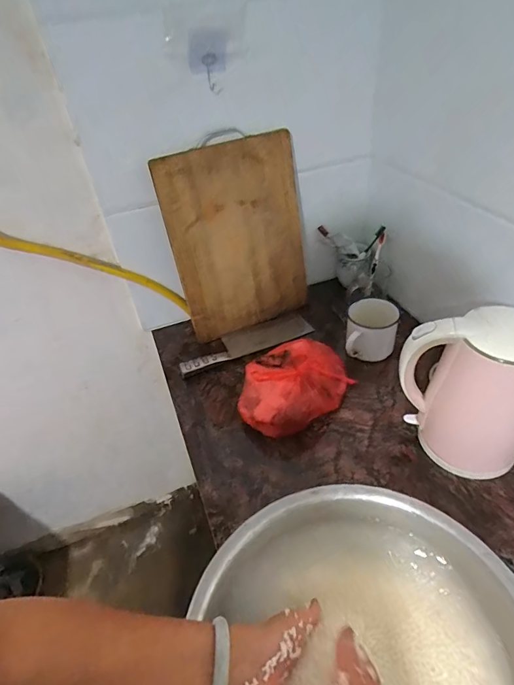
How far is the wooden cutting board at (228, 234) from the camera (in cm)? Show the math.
Opposite edges: (217, 143), (263, 322)
Real span parallel to the image plane ≈ 38.4 cm
Apparent span = √((263 − 217)² + (322 − 143)²) = 185 px
Focal length ≈ 410 px
Depth = focal length × real span ÷ apparent span = 410 × 38.4 ÷ 185 = 85.1 cm
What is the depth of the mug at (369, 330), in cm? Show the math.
Opposite edges: (372, 297), (372, 362)
Real span parallel to the image plane ≈ 13.0 cm
Apparent span = 362 − 297 = 65 px
Depth = focal length × real span ÷ apparent span = 410 × 13.0 ÷ 65 = 82.0 cm
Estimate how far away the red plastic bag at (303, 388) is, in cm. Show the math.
Opposite edges: (241, 418), (341, 359)
Real span parallel to the image plane ≈ 21.6 cm
Apparent span = √((341 − 241)² + (418 − 359)²) = 116 px
Depth = focal length × real span ÷ apparent span = 410 × 21.6 ÷ 116 = 76.3 cm
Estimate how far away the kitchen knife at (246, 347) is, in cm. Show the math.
Opposite edges: (179, 365), (307, 321)
Real span parallel to the image plane ≈ 30.4 cm
Apparent span = √((307 − 179)² + (365 − 321)²) = 135 px
Depth = focal length × real span ÷ apparent span = 410 × 30.4 ÷ 135 = 92.3 cm
